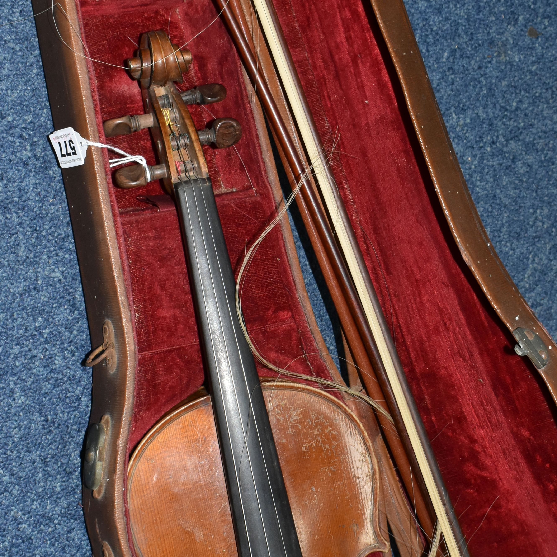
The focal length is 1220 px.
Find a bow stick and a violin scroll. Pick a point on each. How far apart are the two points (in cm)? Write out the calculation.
Bow stick: at (335, 240), depth ≈ 82.1 cm
Violin scroll: at (170, 116), depth ≈ 77.4 cm
Offset across the image ≈ 13.0 cm
Depth offset = 82.1 - 77.4 = 4.7 cm
Total distance = sqrt(offset across the image^2 + depth offset^2) = sqrt(13.0^2 + 4.7^2) = 13.8 cm
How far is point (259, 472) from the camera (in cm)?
77.2
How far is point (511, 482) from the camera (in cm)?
81.8
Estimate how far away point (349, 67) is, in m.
0.816
